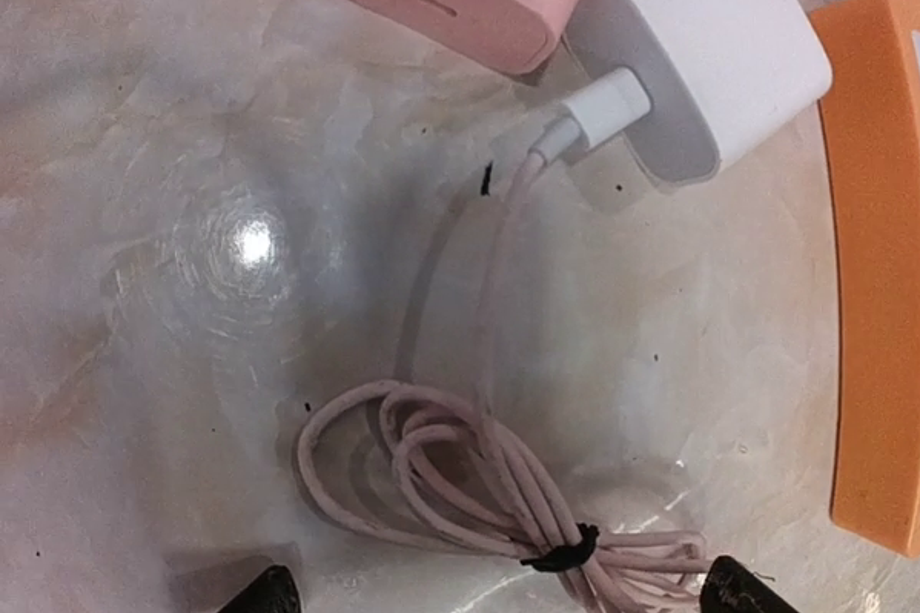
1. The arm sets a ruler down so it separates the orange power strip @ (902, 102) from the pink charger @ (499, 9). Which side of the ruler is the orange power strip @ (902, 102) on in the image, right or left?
right
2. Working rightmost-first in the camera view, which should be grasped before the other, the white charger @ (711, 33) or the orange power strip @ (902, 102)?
the orange power strip
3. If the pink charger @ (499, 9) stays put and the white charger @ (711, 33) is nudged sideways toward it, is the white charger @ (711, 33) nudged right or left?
left
